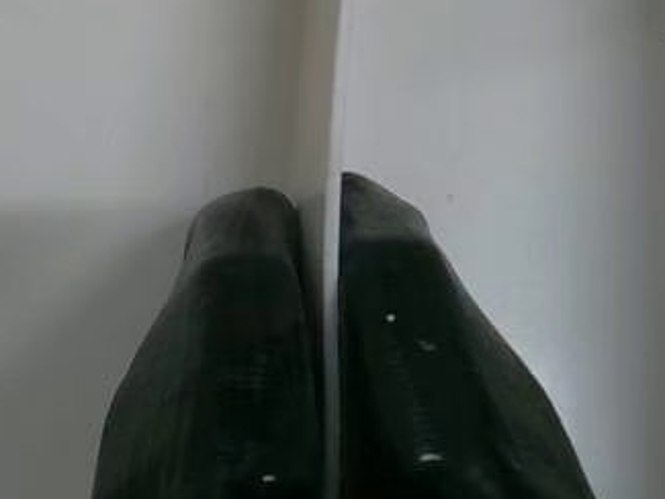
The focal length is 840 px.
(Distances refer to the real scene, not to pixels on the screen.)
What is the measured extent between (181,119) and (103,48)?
1.8 centimetres

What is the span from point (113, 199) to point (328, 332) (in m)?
0.057

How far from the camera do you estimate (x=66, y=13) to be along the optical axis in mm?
124

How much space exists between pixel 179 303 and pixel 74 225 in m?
0.052

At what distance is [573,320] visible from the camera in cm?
12.0

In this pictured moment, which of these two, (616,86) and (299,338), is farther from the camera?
(616,86)

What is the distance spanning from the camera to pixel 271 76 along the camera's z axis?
0.124m

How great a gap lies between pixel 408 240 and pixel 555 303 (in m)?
0.051

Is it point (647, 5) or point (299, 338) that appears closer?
point (299, 338)

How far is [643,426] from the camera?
0.386ft

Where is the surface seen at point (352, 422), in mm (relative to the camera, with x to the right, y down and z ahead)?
(1, 13, 66)

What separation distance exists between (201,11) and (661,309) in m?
0.081

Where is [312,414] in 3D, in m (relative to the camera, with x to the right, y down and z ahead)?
(-0.002, 0.013, 0.065)

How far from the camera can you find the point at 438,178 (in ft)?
0.412

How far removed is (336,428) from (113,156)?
0.066m

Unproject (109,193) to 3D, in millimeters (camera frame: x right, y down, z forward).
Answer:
(-33, -8, 117)

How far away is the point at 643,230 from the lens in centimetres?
12.7

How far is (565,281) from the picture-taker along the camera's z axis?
0.121 m

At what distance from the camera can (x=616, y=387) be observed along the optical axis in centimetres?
11.9

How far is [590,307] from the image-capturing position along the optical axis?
12.1 centimetres
